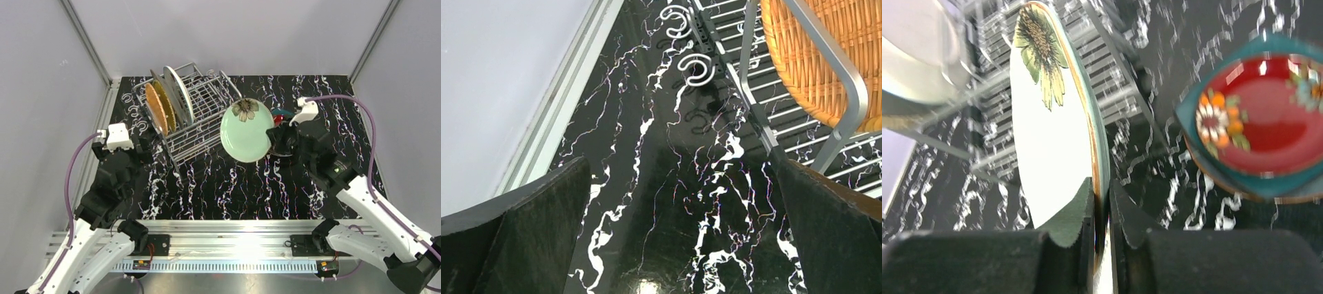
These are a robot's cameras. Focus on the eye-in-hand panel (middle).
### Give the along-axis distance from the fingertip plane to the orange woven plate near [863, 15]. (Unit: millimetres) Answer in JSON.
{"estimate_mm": 90}

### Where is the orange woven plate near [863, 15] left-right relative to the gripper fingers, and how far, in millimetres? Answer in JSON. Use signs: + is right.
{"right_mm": 103}

